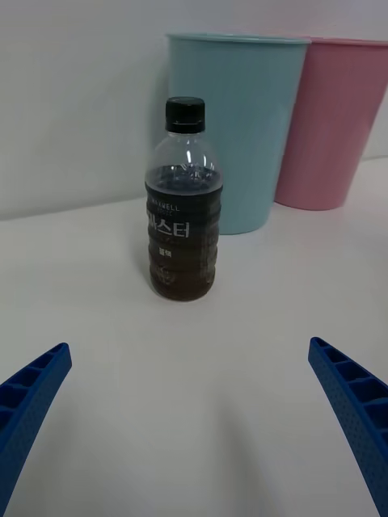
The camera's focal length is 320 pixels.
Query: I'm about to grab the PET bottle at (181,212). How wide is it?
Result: 6.3 cm.
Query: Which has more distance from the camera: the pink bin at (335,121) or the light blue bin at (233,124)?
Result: The pink bin.
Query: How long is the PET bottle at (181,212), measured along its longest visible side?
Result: 18.4 cm.
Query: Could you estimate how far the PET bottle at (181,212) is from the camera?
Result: 26.2 cm.
